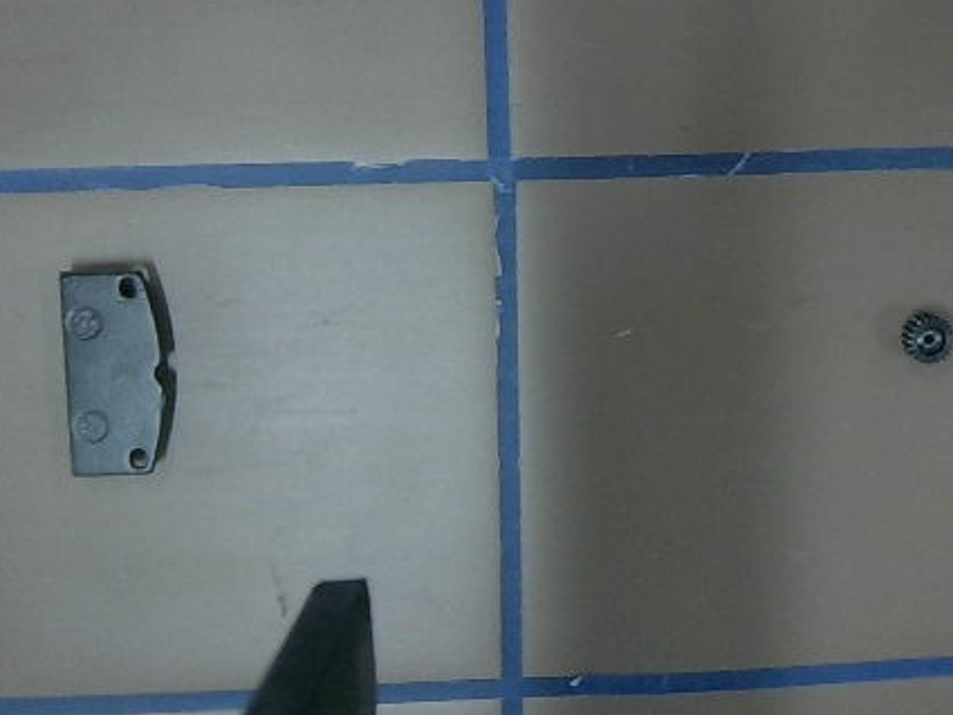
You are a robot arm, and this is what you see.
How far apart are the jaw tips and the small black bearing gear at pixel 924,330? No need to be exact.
Estimated at 13 inches.
